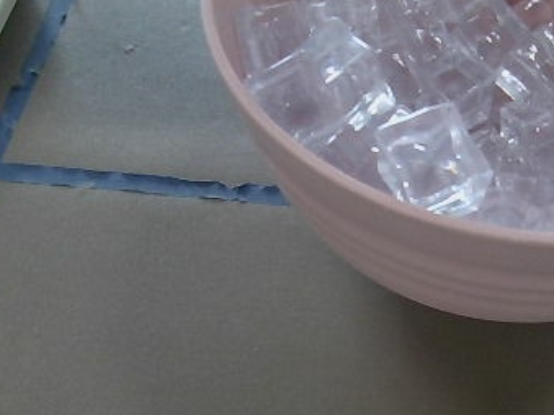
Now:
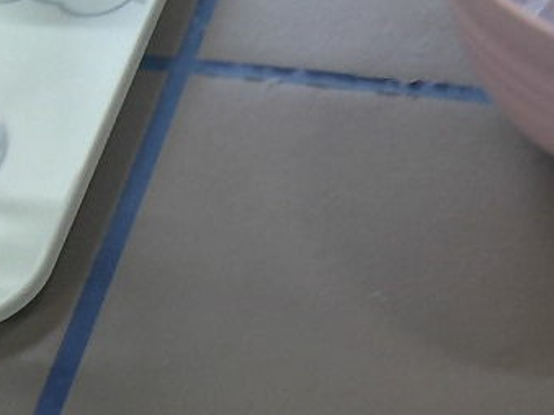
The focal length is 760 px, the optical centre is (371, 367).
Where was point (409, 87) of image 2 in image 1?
[236, 191]
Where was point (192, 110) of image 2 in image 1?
out of view
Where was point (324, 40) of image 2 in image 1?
[144, 138]
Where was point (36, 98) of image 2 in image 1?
out of view
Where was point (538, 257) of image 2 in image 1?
[368, 388]
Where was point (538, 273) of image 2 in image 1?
[367, 408]
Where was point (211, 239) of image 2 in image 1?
[0, 379]
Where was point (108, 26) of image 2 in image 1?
out of view
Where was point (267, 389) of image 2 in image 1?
out of view
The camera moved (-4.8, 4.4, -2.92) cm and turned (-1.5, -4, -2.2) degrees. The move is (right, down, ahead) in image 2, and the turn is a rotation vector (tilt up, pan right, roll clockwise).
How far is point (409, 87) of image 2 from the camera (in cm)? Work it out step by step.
In image 1: (236, 191)
Lens distortion: small
Corrected for the turn = (236, 191) rotated by (1.5, 4, 2.2) degrees = (297, 168)
Disparity in x = 297 - 409 = -112 px
Pixels from centre = 297 - 371 = -74 px
Depth = (focal length * move right - pixels from centre * move ahead) / disparity = (760 * (-4.8) - (-74) * (-2.92)) / (-112) = (-3648 - 216.08) / (-112) = -3864.08 / (-112) = 34.5 cm
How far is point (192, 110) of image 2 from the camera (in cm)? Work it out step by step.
In image 1: out of view, so can't triangulate
Depth by eye: about 34.0 cm
